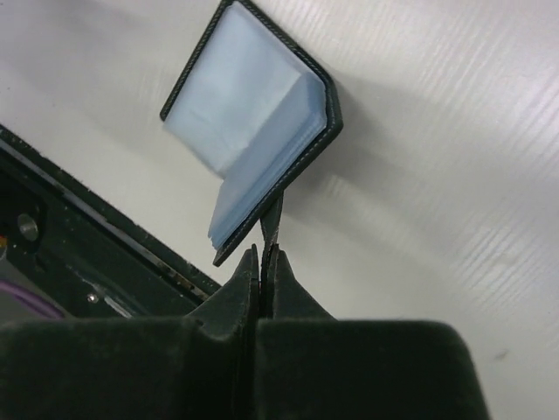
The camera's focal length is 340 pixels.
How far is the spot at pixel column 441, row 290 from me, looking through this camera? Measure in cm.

21.3 centimetres

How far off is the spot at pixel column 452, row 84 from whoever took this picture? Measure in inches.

7.1 inches

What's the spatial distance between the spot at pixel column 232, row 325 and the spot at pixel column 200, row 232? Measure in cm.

21.0 centimetres

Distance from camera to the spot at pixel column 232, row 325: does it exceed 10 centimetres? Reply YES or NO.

NO

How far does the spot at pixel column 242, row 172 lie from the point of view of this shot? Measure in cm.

19.7 centimetres

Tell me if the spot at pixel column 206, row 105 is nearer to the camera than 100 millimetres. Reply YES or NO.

NO

